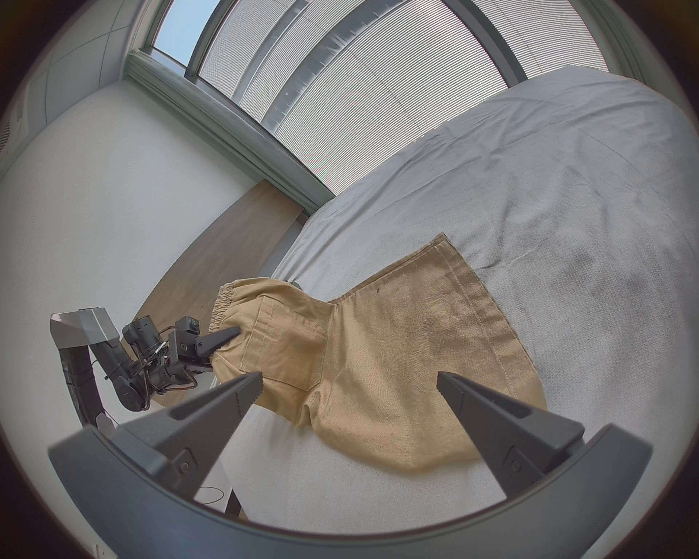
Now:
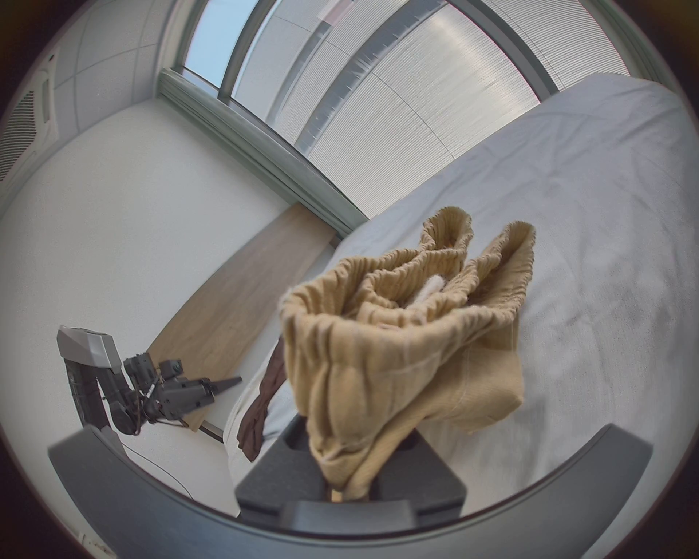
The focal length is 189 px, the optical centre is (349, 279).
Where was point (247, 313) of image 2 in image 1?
[218, 291]
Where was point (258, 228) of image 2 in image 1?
[225, 207]
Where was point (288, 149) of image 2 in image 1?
[255, 127]
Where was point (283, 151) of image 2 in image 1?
[249, 129]
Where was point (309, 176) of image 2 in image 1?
[276, 153]
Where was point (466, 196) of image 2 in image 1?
[420, 171]
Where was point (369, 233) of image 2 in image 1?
[334, 208]
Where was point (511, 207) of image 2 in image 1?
[455, 179]
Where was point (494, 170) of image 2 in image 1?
[448, 149]
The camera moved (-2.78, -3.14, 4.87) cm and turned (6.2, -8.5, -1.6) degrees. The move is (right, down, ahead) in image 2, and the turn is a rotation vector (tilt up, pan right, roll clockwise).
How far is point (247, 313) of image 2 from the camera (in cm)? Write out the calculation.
In image 1: (218, 291)
Lens distortion: too large to triangulate
Depth by eye ≈ 89.5 cm
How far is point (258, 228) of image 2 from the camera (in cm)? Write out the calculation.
In image 1: (225, 207)
Lens distortion: too large to triangulate
Depth by eye ≈ 117.7 cm
